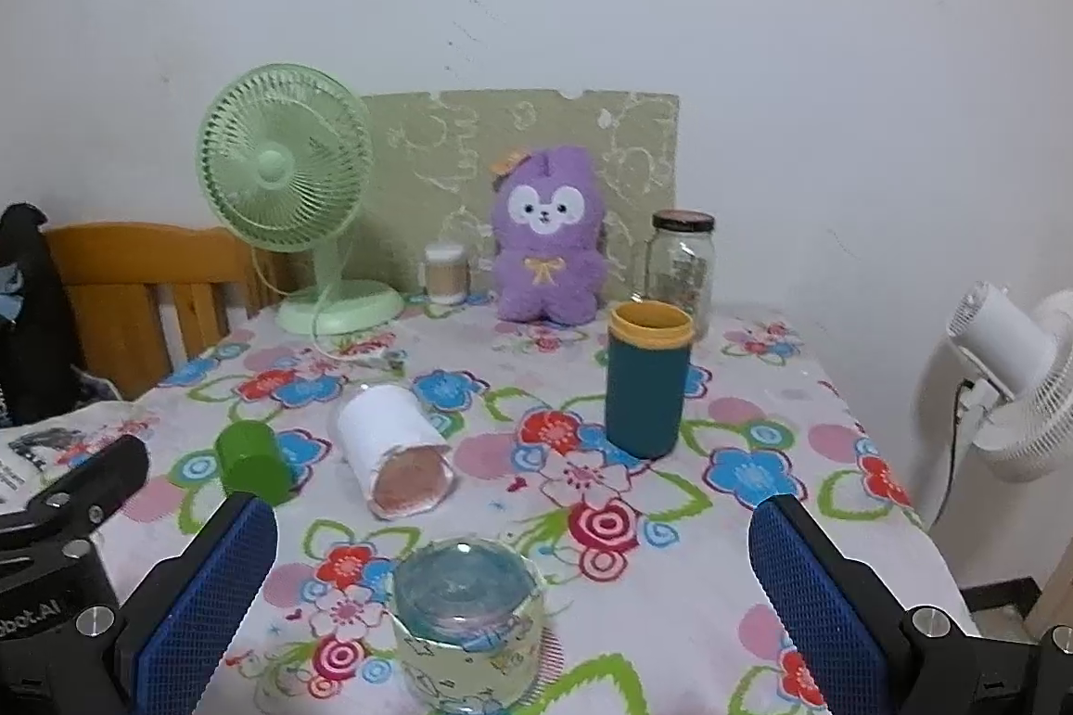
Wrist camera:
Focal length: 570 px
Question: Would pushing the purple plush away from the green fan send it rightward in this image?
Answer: yes

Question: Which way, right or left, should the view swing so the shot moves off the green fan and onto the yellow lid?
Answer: right

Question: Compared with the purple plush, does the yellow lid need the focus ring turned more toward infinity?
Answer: no

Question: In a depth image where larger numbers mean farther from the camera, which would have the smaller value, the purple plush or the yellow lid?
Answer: the yellow lid

